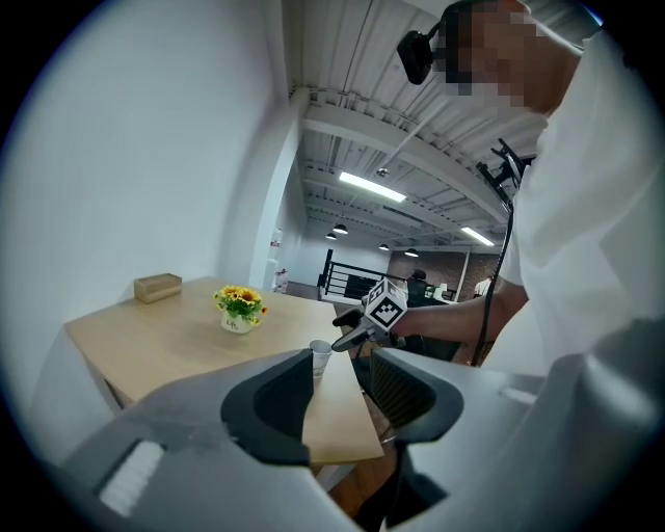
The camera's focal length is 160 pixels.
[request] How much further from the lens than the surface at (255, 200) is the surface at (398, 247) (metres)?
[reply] 3.86
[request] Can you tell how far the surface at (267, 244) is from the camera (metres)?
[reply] 1.63
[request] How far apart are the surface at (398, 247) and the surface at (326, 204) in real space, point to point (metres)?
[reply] 2.78
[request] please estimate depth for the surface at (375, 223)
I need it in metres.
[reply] 4.54
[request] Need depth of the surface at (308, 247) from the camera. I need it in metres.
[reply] 4.58
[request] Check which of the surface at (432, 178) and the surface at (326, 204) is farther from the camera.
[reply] surface at (326, 204)
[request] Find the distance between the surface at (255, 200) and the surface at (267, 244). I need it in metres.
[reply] 0.51
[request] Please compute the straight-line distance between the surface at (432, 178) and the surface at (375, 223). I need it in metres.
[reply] 2.28
